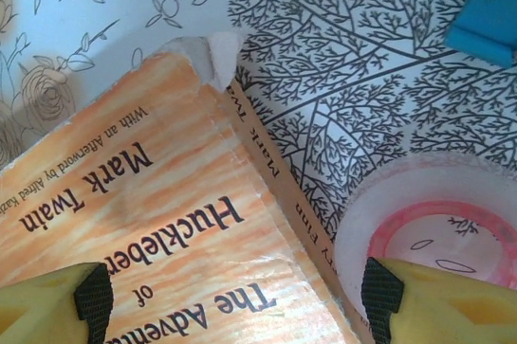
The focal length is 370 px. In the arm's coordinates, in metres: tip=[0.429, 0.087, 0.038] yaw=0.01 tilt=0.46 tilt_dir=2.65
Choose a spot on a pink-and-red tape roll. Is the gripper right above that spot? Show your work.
Pink-and-red tape roll: at (439, 232)
Going straight down, the gripper lands at: (243, 271)
Gap right in the image: about 0.046 m
Gap up in the image: about 0.009 m
Image right, in the arm's axes = (cos(yaw), sin(yaw)) = (cos(0.01), sin(0.01)) = (1.000, 0.010)
Image up, in the arm's axes = (-sin(yaw), cos(yaw)) = (-0.010, 1.000)
Move = gap right * image right + gap up * image up = 0.046 * (1.000, 0.010) + 0.009 * (-0.010, 1.000) = (0.046, 0.009) m
Goal = tip + move = (0.429, 0.087) + (0.046, 0.009) = (0.475, 0.096) m
Length of the move = sqrt(0.046^2 + 0.009^2) = 0.047 m
Lined up (within 0.02 m)? 0.047 >= 0.02, so no
